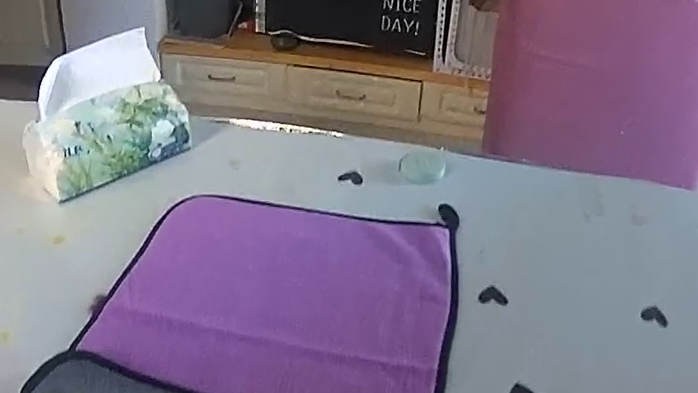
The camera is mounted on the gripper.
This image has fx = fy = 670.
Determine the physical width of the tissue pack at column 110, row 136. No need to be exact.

0.1 meters.

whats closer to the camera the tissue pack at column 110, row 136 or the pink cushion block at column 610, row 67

The tissue pack.

